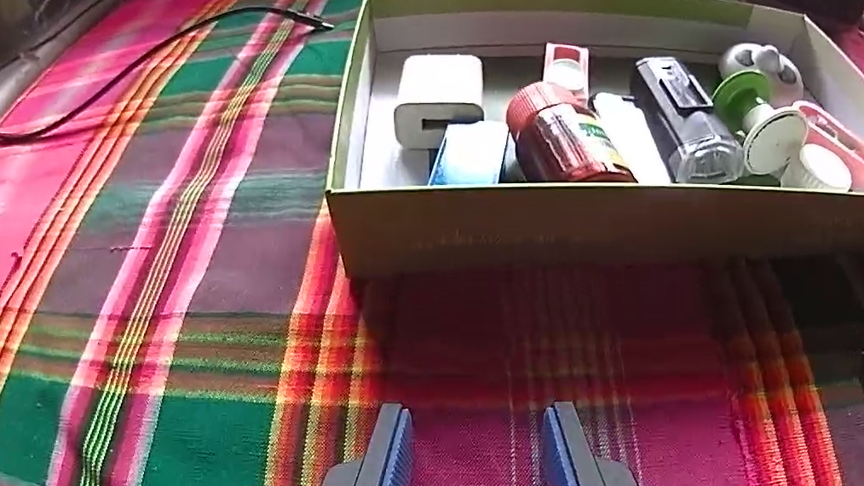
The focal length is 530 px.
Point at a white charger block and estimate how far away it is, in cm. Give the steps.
Location: (438, 87)
Edges: (397, 102), (481, 102)
Size in pixels = 481 - 397 = 84 px
Actual size: about 3.0 cm
Distance = focal length * actual size / size in pixels = 530 * 3.0 / 84 = 18.9 cm
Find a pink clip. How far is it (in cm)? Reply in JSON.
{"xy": [859, 156], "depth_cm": 18.8}
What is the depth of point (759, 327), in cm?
15.0
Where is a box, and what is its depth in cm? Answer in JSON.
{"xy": [395, 222], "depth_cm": 14.0}
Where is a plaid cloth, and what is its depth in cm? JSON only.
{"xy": [125, 341], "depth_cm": 14.3}
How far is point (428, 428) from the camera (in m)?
0.130
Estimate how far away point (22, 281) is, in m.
0.157
